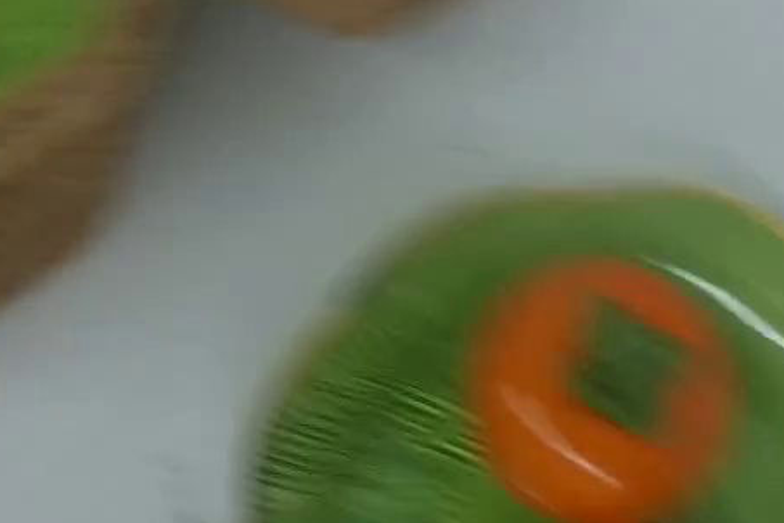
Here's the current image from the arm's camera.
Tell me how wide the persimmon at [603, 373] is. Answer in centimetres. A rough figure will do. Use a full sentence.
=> Edge to edge, the persimmon at [603, 373] spans 8 centimetres.
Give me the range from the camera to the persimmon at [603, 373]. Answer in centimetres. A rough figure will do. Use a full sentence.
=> The persimmon at [603, 373] is at a depth of 49 centimetres.
